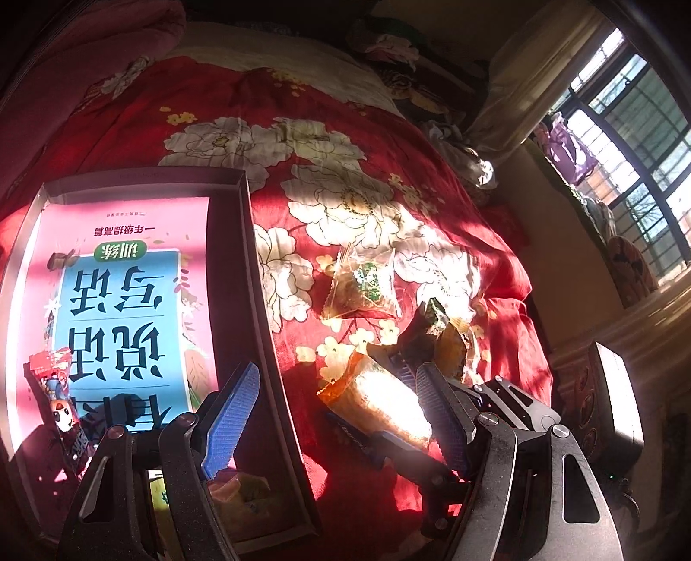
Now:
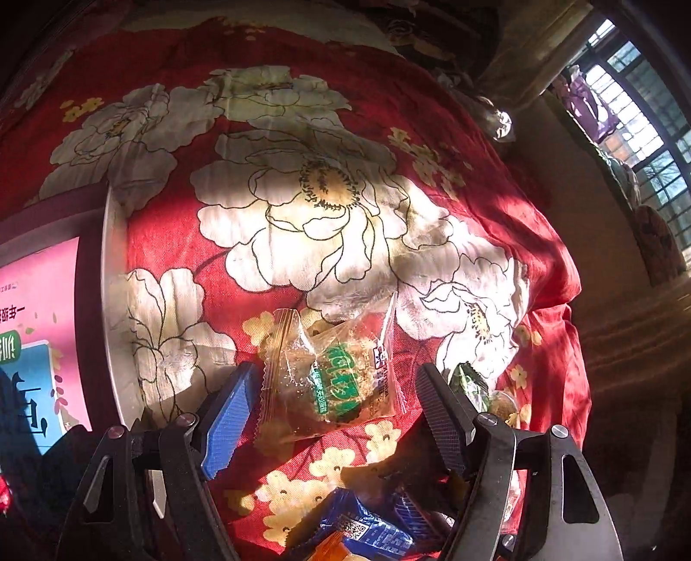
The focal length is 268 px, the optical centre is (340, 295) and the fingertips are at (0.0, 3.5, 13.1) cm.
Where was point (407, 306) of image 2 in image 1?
[399, 262]
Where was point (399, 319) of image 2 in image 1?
[396, 268]
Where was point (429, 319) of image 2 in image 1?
[411, 271]
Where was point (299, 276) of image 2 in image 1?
[344, 242]
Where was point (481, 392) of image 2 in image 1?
[446, 317]
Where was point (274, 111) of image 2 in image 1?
[320, 155]
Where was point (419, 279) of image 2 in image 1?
[405, 251]
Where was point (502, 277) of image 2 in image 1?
[458, 261]
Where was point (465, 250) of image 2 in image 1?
[433, 243]
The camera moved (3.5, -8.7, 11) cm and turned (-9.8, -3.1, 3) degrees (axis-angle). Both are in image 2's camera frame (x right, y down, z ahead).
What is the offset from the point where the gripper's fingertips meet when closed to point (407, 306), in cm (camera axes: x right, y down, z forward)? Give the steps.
In image 1: (399, 262)
Lens distortion: small
With the camera's turn undone = (399, 262) rotated by (9.8, 3.1, -3) degrees = (414, 210)
Disparity in y = 210 - 306 = -96 px
Pixels from centre = 210 - 295 = -85 px
Depth = (focal length * move down - pixels from centre * move ahead) / disparity = (268 * (-8.7) - (-85) * 11) / (-96) = (-2331.6 - (-935)) / (-96) = -1396.6 / (-96) = 14.5 cm
Right of the camera = (x - centre x) * depth / focal length = (407 - 340) * 14.5 / 268 = 3.6 cm
Down from the camera = (y - centre y) * depth / focal length = (306 - 295) * 14.5 / 268 = 0.6 cm
Offset = (right, down, depth) - fingertips = (3.6, 0.6, 14.5) - (0.0, 3.5, 13.1) = (3.6, -2.9, 1.4) cm
Between the fingers? no
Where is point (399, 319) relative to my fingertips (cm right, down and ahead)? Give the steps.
In image 1: (396, 268)
Lens distortion: small
With the camera's turn undone = (396, 268) rotated by (9.8, 3.1, -3) degrees = (411, 216)
Disparity in y = 216 - 319 = -103 px
Pixels from centre = 216 - 295 = -79 px
Depth = (focal length * move down - pixels from centre * move ahead) / disparity = (268 * (-8.7) - (-79) * 11) / (-103) = (-2331.6 - (-869)) / (-103) = -1462.6 / (-103) = 14.2 cm
Right of the camera = (x - centre x) * depth / focal length = (399 - 340) * 14.2 / 268 = 3.1 cm
Down from the camera = (y - centre y) * depth / focal length = (319 - 295) * 14.2 / 268 = 1.3 cm
Offset = (right, down, depth) - fingertips = (3.1, 1.3, 14.2) - (0.0, 3.5, 13.1) = (3.1, -2.2, 1.1) cm
Between the fingers? no
